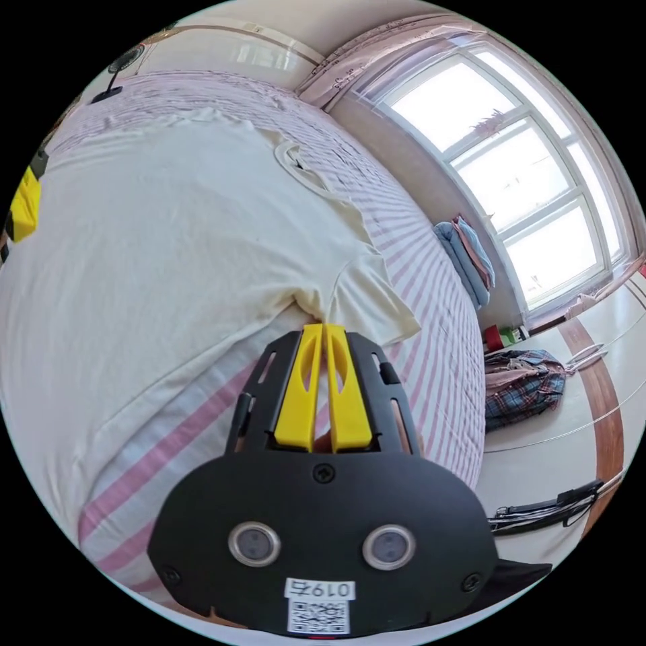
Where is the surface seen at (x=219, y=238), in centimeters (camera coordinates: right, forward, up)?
(-11.0, 17.0, 9.3)

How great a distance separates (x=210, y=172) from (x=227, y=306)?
0.220 metres

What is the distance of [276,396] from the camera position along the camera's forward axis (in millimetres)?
72

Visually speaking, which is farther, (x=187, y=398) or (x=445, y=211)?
(x=445, y=211)

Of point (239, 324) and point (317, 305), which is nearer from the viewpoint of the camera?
point (239, 324)

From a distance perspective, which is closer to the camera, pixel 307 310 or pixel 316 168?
pixel 307 310

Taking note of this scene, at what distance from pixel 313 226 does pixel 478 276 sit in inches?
49.13

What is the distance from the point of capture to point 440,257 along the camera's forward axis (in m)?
0.793

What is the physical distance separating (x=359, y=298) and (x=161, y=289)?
0.233 meters

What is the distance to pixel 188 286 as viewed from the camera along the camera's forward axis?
0.453 ft

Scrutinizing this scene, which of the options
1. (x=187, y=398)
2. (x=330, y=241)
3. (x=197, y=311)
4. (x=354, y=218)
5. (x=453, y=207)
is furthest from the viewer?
(x=453, y=207)

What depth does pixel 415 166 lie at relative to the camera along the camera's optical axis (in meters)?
1.150

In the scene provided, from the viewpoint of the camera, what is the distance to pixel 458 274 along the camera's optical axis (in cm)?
101.1

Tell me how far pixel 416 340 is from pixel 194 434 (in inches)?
14.37

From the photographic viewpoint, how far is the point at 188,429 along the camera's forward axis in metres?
0.107

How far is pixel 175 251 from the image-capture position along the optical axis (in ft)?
0.452

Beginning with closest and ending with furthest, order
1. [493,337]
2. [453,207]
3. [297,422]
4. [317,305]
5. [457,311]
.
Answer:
[297,422], [317,305], [457,311], [453,207], [493,337]

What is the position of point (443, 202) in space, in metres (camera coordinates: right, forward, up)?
(1.012, 1.205, 1.054)

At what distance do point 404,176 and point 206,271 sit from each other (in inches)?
72.25

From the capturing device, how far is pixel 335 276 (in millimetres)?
249

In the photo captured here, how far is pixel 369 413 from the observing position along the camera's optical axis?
2.62 inches

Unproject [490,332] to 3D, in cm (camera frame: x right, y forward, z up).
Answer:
(163.8, 142.2, -4.9)

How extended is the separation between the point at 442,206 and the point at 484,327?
4.029 feet
